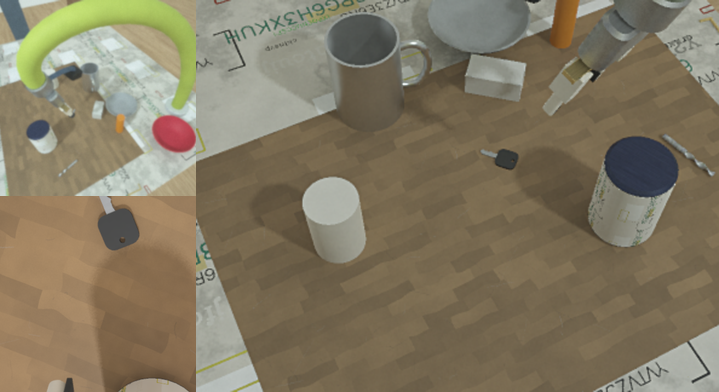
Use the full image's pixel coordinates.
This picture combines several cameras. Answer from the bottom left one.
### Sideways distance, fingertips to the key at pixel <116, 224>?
Compared with the fingertips, the key at pixel <116, 224> sits off to the side by 2.5 cm left.

